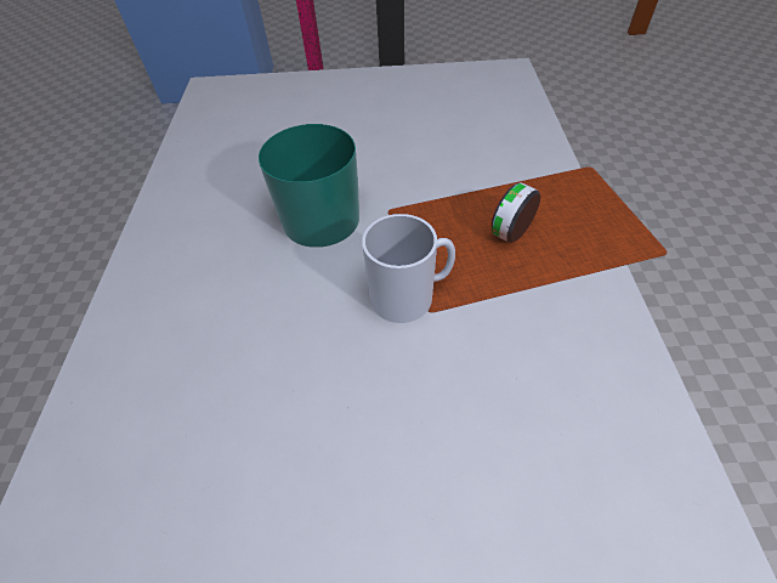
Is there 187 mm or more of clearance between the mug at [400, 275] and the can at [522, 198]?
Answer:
No
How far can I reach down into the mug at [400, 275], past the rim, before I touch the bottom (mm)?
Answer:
111
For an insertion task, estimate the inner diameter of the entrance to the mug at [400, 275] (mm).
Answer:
84
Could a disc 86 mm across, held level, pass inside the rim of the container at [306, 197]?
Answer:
Yes
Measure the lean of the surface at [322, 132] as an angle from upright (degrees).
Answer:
1
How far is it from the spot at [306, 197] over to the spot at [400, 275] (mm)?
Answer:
191
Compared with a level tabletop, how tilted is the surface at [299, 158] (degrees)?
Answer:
88
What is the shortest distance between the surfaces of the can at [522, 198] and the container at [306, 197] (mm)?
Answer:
205
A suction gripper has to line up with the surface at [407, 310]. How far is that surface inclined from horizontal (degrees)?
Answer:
89
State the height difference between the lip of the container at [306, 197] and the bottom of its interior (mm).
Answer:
129
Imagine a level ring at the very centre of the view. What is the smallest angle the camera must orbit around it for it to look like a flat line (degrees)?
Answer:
52
